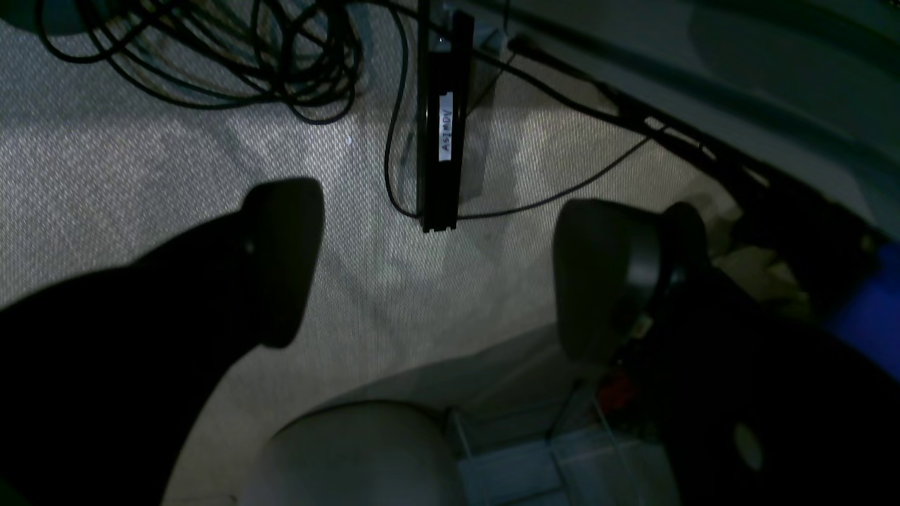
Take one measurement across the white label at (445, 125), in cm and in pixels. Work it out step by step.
True size ≈ 10.4 cm
Edges: (445, 160), (446, 94)
Size in the image = √((446 - 445)² + (160 - 94)²) = 66 px
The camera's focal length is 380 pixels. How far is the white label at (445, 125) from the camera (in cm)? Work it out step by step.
Distance = focal length · true size / size in the image = 380 · 10.4 / 66 = 59.9 cm
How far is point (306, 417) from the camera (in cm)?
113.6
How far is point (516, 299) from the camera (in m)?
1.057
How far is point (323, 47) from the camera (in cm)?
54.4
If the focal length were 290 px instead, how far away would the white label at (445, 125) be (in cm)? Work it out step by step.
Distance = focal length · true size / size in the image = 290 · 10.4 / 66 = 45.7 cm
